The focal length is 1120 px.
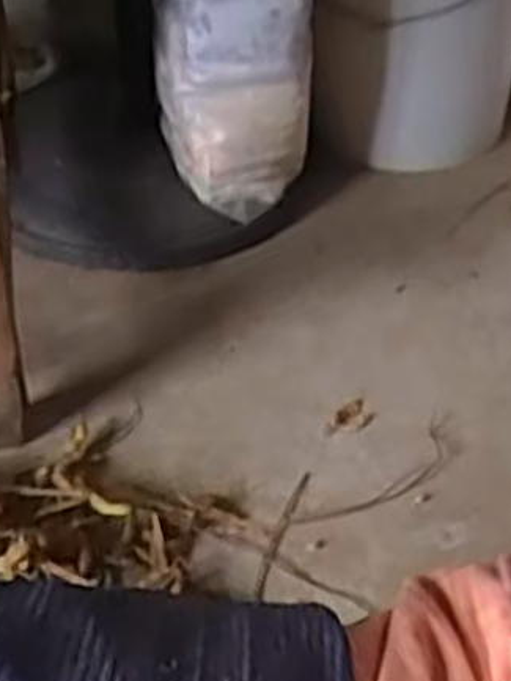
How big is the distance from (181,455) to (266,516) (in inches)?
4.18

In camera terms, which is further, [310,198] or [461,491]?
[310,198]

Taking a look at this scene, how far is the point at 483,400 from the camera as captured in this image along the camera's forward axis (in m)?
1.07

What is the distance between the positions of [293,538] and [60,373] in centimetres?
30.7

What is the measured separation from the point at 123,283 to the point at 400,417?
0.34 m

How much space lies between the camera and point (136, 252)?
48.58 inches

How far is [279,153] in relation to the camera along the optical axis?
1239mm

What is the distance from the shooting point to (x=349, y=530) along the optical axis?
37.45 inches

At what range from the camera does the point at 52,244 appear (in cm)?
122.9

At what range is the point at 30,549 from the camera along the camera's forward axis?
0.86m

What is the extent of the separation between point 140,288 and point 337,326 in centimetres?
21.6

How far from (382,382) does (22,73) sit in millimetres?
791

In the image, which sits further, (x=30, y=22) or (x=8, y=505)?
(x=30, y=22)

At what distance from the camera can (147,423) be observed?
1.05 metres

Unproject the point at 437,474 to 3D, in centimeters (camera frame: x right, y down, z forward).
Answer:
(16.1, 11.8, 99.9)

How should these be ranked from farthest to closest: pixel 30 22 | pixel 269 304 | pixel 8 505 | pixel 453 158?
pixel 30 22 > pixel 453 158 > pixel 269 304 > pixel 8 505

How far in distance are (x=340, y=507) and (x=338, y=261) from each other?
13.50 inches

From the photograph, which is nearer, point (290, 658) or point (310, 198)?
point (290, 658)

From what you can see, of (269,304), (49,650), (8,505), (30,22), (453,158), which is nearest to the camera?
(49,650)

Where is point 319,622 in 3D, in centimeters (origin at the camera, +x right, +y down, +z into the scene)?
(2.3, 10.0, 40.4)

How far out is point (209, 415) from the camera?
1064 millimetres

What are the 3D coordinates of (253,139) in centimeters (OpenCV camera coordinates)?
(-0.2, -21.8, 120.9)

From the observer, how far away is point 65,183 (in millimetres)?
1271
